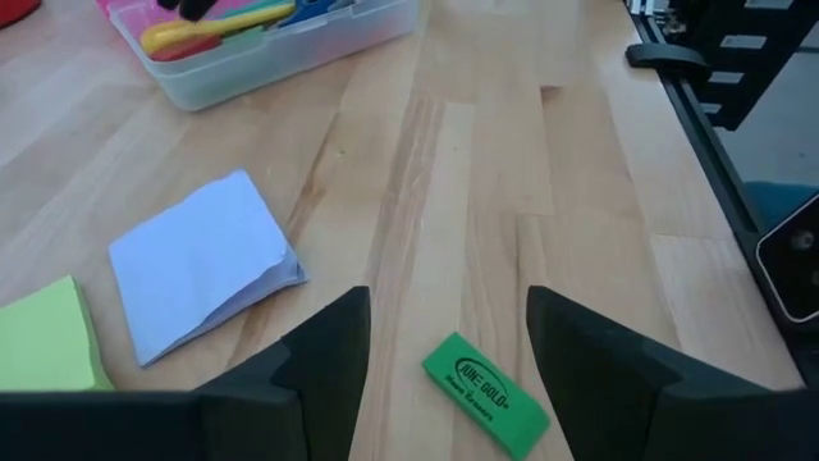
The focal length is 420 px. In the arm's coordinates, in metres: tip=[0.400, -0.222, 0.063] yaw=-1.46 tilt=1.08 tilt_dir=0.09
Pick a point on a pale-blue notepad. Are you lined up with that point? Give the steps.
Pale-blue notepad: pixel (202, 260)
Going straight down, the gripper lands at: (433, 398)
Offset right in the picture ≈ -0.104 m
Offset up in the picture ≈ 0.058 m
Picture right, in the arm's axes = (cos(yaw), sin(yaw)) = (cos(-1.46), sin(-1.46)) = (0.111, -0.994)
Picture up, in the arm's axes = (-sin(yaw), cos(yaw)) = (0.994, 0.111)
Move = offset right · picture right + offset up · picture up = -0.104 · (0.111, -0.994) + 0.058 · (0.994, 0.111) = (0.046, 0.110) m
Target = tip + move = (0.400, -0.222) + (0.046, 0.110) = (0.446, -0.112) m
Length of the move = √(0.046² + 0.110²) = 0.119 m
Lined up (within 0.02 m)? 0.119 ≥ 0.02, so no
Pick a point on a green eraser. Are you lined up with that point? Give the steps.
Green eraser: pixel (509, 415)
Going straight down, the gripper lands at: (433, 398)
Offset right in the picture ≈ 0.027 m
Offset up in the picture ≈ -0.007 m
Picture right, in the arm's axes = (cos(yaw), sin(yaw)) = (cos(-1.46), sin(-1.46)) = (0.111, -0.994)
Picture up, in the arm's axes = (-sin(yaw), cos(yaw)) = (0.994, 0.111)
Move = offset right · picture right + offset up · picture up = 0.027 · (0.111, -0.994) + (-0.007) · (0.994, 0.111) = (-0.004, -0.028) m
Target = tip + move = (0.400, -0.222) + (-0.004, -0.028) = (0.396, -0.250) m
Length of the move = √((-0.004)² + (-0.028)²) = 0.028 m
Lined up (within 0.02 m)? 0.028 ≥ 0.02, so no
